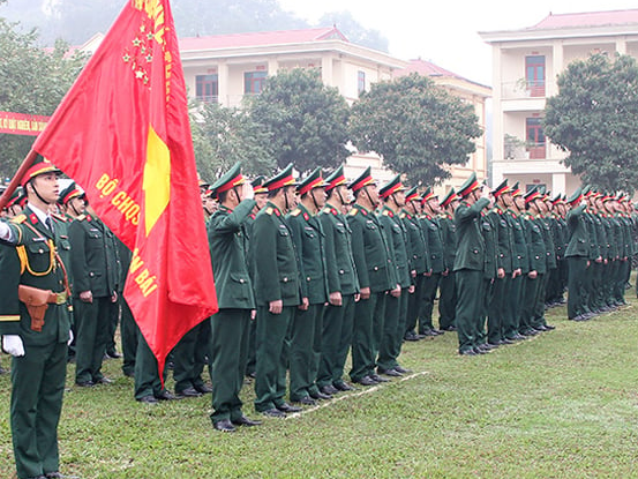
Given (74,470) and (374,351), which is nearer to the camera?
(74,470)

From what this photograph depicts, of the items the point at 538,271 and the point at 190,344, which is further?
the point at 538,271

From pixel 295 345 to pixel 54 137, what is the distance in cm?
390

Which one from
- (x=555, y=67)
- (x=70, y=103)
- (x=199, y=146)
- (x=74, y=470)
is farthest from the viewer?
(x=555, y=67)

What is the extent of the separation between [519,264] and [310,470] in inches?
279

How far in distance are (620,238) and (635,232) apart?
201 cm

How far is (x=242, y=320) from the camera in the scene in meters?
7.80

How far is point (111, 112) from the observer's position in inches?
207

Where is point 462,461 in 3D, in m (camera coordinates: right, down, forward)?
(0.88, 1.36, 6.56)

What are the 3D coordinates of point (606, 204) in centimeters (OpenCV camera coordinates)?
(452, -55, 1687)

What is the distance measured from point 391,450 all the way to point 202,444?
1247mm

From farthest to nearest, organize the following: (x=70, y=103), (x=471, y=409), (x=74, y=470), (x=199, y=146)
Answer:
(x=199, y=146)
(x=471, y=409)
(x=74, y=470)
(x=70, y=103)

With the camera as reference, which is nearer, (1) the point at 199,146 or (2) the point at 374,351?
(2) the point at 374,351

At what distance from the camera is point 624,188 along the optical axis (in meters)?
36.6

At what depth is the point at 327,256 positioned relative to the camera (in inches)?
345

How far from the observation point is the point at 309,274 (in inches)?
340

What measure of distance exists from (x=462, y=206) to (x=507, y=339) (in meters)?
1.84

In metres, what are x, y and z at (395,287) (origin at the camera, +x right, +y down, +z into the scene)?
(0.70, 0.45, 9.79)

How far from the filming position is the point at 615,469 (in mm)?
6419

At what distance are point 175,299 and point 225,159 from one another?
32.3 metres

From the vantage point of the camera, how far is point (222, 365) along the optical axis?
7.65 m

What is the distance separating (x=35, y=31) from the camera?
96.7 feet

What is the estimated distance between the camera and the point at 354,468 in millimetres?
6356
